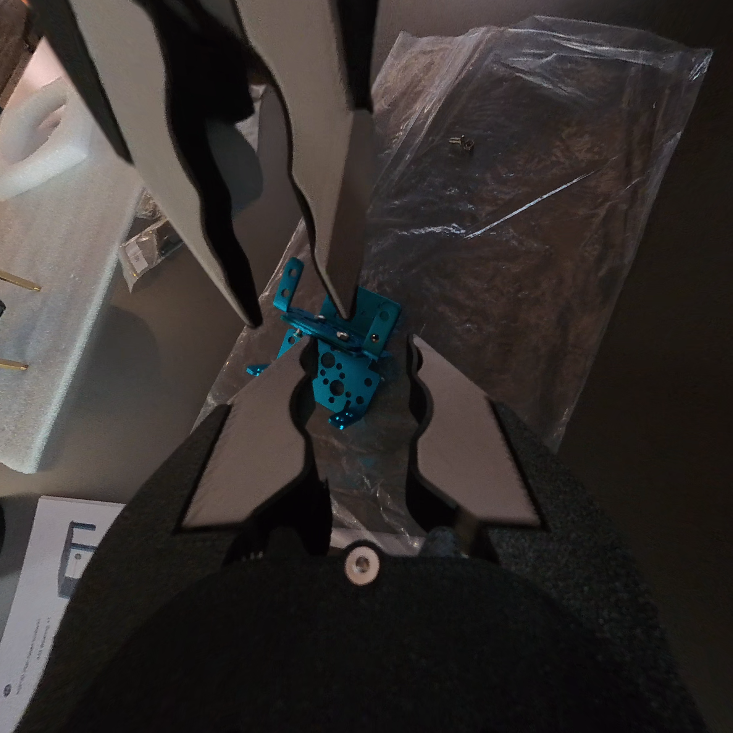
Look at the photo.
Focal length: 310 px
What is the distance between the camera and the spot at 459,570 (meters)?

0.051 meters

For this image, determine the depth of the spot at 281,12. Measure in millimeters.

75 millimeters

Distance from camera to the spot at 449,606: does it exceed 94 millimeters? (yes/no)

No

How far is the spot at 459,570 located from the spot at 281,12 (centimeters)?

12.7 centimeters

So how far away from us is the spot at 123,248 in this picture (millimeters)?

240 millimeters

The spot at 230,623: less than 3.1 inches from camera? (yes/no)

Yes

